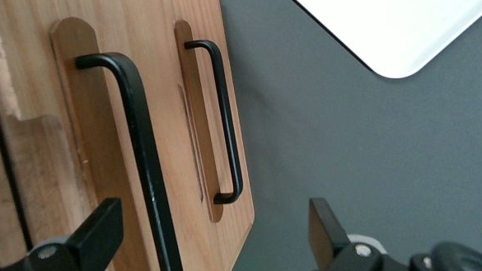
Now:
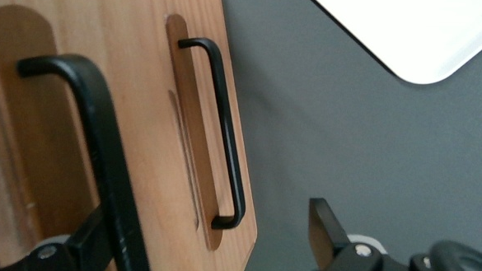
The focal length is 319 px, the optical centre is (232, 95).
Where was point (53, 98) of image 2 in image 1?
[97, 85]
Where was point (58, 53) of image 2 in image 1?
[100, 51]
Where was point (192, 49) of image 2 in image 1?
[196, 49]
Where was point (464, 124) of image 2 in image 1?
[432, 113]
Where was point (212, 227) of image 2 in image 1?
[215, 202]
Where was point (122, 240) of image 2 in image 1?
[151, 186]
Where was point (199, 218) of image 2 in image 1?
[203, 193]
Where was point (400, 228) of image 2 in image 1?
[381, 207]
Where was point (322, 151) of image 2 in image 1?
[311, 139]
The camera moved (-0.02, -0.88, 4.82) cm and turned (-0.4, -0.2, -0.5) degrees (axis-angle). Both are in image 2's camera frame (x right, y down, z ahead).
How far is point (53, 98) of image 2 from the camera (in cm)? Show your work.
In image 1: (97, 85)
Lens distortion: small
Corrected for the turn = (97, 85) rotated by (0.4, 0.2, 0.5) degrees = (98, 82)
Parallax in x = 98 - 53 = 45 px
Pixels from centre = 98 - 232 = -134 px
Depth = (focal length * move right - pixels from centre * move ahead) / parallax = (319 * (-0.02) - (-134) * 4.82) / 45 = (-6.38 - (-645.88)) / 45 = 639.5 / 45 = 14.2 cm
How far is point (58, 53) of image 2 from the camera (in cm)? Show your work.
In image 1: (100, 51)
Lens distortion: small
Corrected for the turn = (100, 51) rotated by (0.4, 0.2, 0.5) degrees = (102, 48)
Parallax in x = 102 - 58 = 44 px
Pixels from centre = 102 - 232 = -130 px
Depth = (focal length * move right - pixels from centre * move ahead) / parallax = (319 * (-0.02) - (-130) * 4.82) / 44 = (-6.38 - (-626.6)) / 44 = 620.22 / 44 = 14.1 cm
